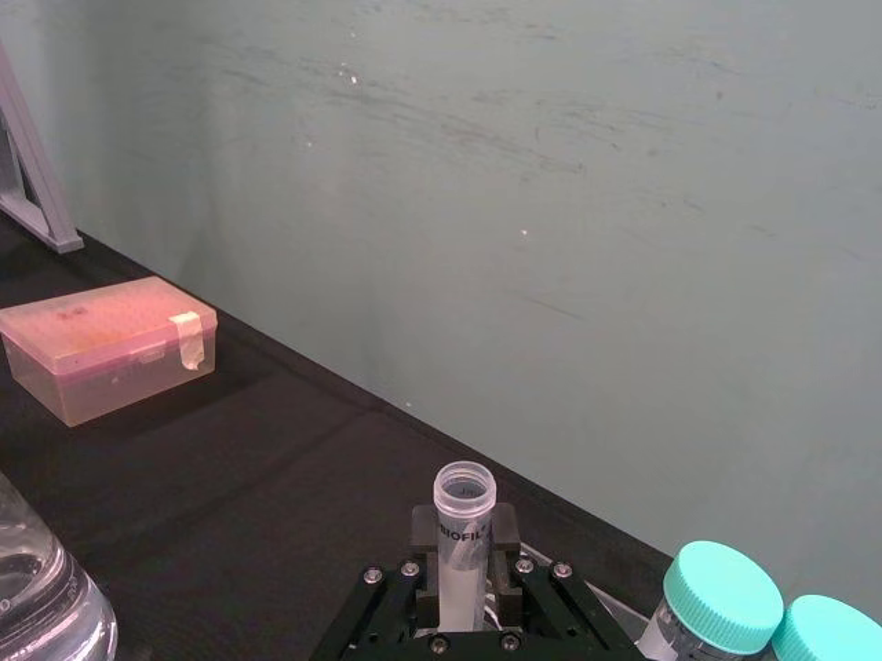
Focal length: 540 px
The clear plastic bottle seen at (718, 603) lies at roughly 17 cm from the camera.
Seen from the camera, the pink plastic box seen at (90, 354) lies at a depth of 34 cm.
